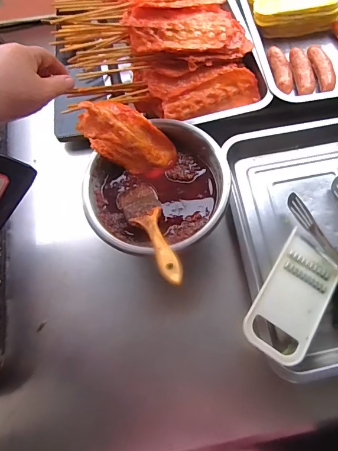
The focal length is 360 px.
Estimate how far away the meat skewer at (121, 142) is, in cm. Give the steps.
Opposite edges: (78, 103), (172, 166)
Actual span across the view ≈ 16.2 cm
Apparent span = √((172 - 78)² + (166 - 103)²) = 113 px
Depth = focal length × actual span / apparent span = 360 × 16.2 / 113 = 51.6 cm
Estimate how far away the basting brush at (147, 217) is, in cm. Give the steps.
Opposite edges: (123, 192), (181, 283)
Actual span across the view ≈ 13.6 cm
Apparent span = √((181 - 123)² + (283 - 192)²) = 108 px
Depth = focal length × actual span / apparent span = 360 × 13.6 / 108 = 45.3 cm
